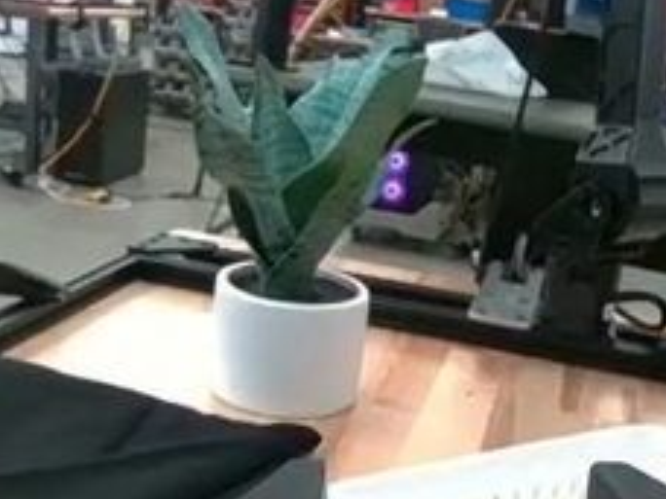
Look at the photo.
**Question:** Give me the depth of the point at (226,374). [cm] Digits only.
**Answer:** 61.5

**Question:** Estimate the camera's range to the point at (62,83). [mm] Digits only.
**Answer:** 4370

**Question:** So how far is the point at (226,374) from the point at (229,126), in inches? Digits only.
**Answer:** 6.2

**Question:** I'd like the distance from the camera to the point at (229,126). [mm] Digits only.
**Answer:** 596

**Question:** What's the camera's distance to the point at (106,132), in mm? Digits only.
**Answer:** 4380

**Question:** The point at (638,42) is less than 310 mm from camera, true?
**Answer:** No

